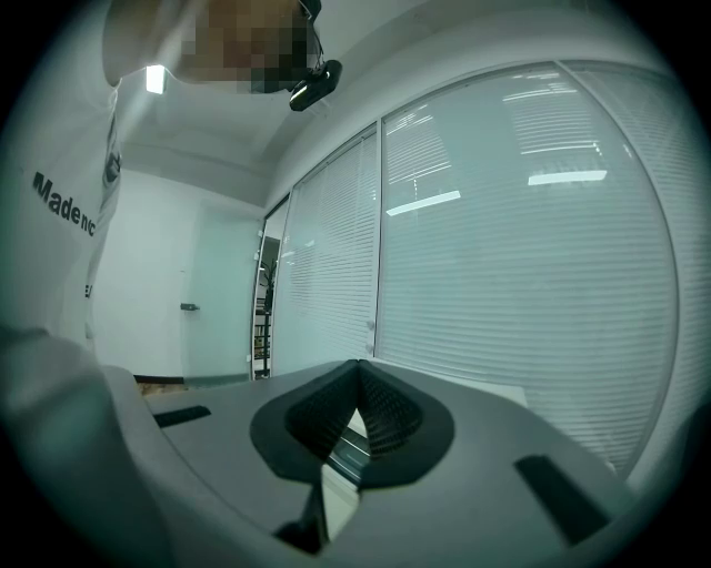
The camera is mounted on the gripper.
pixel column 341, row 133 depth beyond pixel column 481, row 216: 61.4 centimeters.
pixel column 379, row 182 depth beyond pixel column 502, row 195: 33.4 centimeters.
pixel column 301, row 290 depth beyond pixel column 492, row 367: 71.0 centimeters.
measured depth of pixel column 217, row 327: 159.2 centimeters.
